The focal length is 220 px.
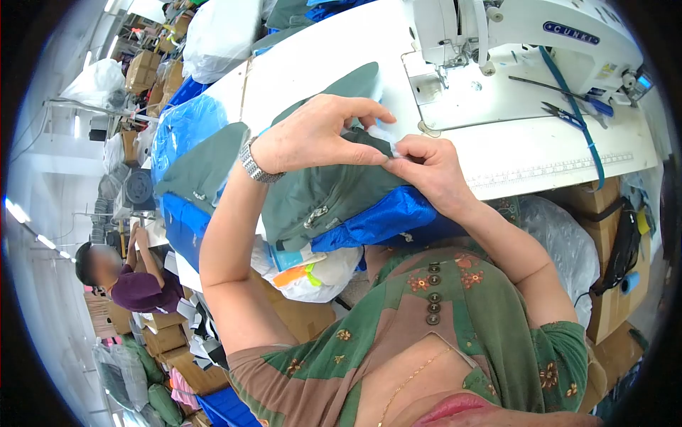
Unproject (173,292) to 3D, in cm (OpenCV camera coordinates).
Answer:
(-91.0, 44.5, 85.2)

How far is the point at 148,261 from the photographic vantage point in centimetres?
74.2

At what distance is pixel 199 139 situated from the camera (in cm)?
56.7

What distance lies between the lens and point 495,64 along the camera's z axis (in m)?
0.25

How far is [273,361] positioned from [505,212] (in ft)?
1.70

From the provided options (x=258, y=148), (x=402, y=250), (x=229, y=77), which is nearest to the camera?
(x=258, y=148)

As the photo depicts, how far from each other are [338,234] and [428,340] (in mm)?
231

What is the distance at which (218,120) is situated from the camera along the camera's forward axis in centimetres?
51.2

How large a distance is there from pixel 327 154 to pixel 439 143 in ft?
0.35

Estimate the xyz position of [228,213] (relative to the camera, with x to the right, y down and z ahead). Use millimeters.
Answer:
(-116, 4, 200)

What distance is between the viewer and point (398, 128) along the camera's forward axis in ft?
1.13

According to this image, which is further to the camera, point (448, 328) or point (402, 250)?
point (402, 250)

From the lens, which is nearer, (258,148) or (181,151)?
(258,148)

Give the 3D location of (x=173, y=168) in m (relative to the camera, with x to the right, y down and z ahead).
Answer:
(-0.524, -0.128, 0.519)

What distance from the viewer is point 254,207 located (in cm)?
22.1

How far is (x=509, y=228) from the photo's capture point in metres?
0.21

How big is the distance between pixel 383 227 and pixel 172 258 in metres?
0.99

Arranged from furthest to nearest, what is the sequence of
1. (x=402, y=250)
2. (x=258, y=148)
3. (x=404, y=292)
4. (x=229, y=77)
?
(x=229, y=77), (x=402, y=250), (x=404, y=292), (x=258, y=148)

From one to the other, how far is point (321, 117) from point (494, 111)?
0.30 metres

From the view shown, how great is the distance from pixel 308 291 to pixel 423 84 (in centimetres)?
69.5

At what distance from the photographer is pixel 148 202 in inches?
24.48

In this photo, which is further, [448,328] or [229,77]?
[229,77]

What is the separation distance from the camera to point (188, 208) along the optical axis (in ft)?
1.66
